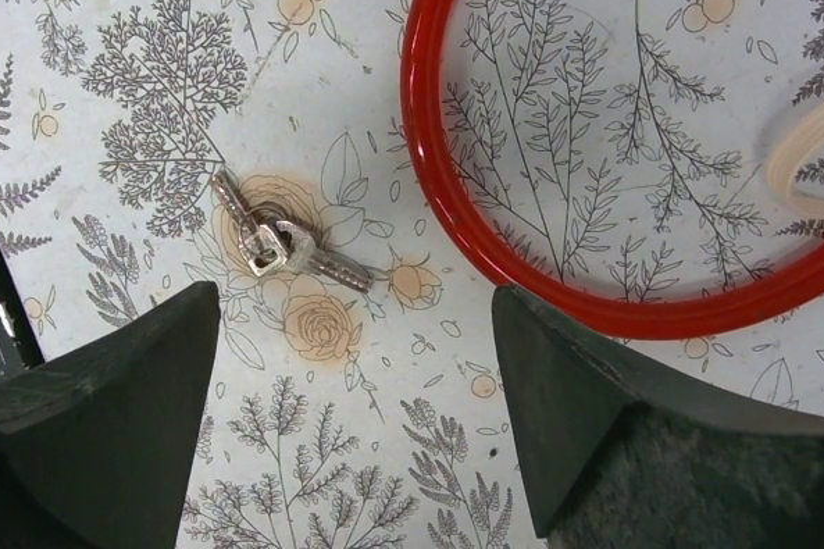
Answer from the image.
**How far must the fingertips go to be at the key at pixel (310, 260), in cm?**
approximately 7.0 cm

